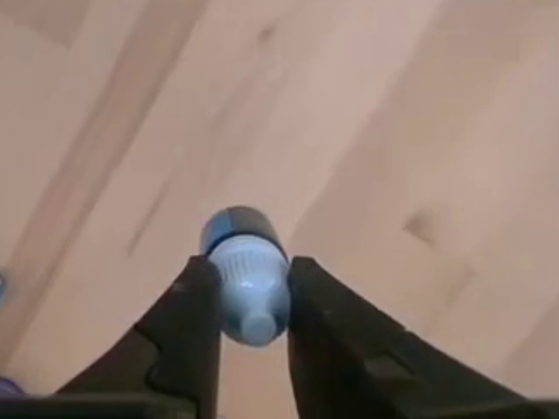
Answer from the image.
The spot at pixel x=25, y=338 or the blue cap at pixel x=244, y=280: which one is farther away from the camera? the spot at pixel x=25, y=338
The spot at pixel x=2, y=180 or the spot at pixel x=445, y=340: which one is farther away from the camera? the spot at pixel x=445, y=340
The spot at pixel x=340, y=412 or the spot at pixel x=266, y=243: which one is farther away from the camera? the spot at pixel x=266, y=243
The spot at pixel x=213, y=281 or the spot at pixel x=126, y=321: which one is farther away from the camera? the spot at pixel x=126, y=321
Give me the direct distance from the spot at pixel x=340, y=412 to the blue cap at pixel x=244, y=280. ~3.2 cm
